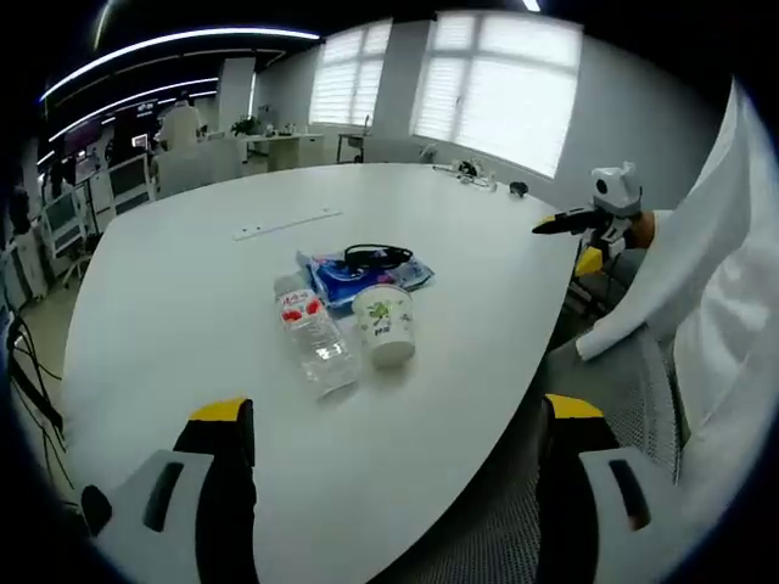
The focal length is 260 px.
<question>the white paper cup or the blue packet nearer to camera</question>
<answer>The white paper cup</answer>
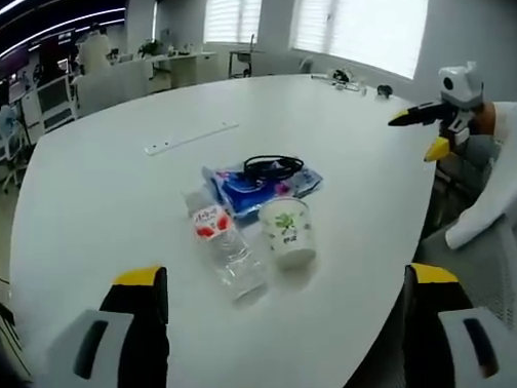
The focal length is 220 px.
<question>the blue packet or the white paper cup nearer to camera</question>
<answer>The white paper cup</answer>
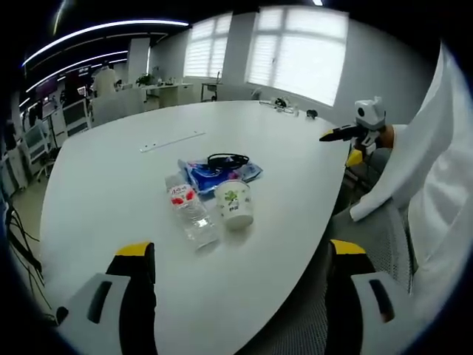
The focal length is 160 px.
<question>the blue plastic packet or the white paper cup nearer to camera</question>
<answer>The white paper cup</answer>
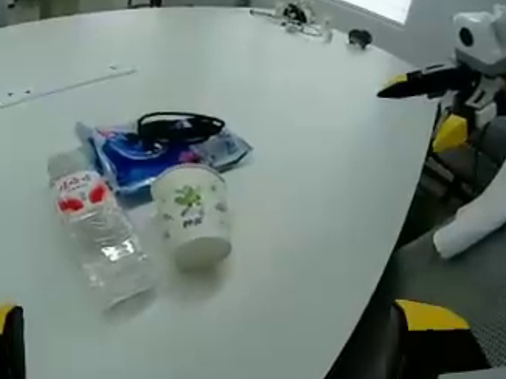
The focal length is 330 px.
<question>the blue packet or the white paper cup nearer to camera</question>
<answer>The white paper cup</answer>
